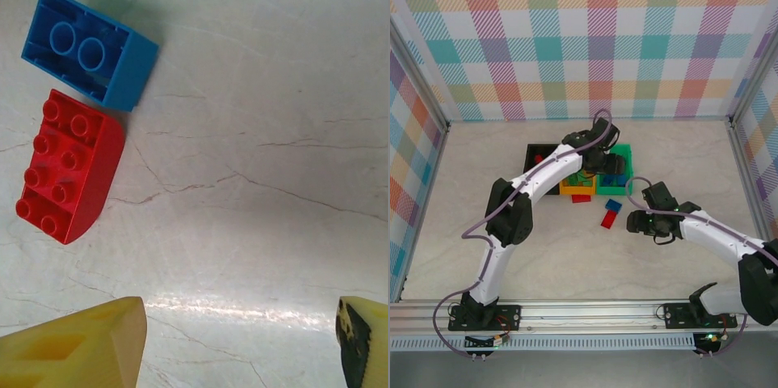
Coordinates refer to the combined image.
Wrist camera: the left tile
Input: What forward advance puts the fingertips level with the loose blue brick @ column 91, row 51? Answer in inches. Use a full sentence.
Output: In the pointing direction, the distance still to close between the jaws and the loose blue brick @ column 91, row 51 is 3.0 in.
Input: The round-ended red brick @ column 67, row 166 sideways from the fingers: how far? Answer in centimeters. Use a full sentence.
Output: Seen from the wrist camera, the round-ended red brick @ column 67, row 166 is offset from the fingertips by 7.5 cm left.
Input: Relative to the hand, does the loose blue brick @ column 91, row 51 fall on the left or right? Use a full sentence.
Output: The loose blue brick @ column 91, row 51 lies to the gripper's left.
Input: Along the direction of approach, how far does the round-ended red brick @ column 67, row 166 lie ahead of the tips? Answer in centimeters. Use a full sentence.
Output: The forward distance from the fingertips along the tool axis to the round-ended red brick @ column 67, row 166 is 6.2 cm.
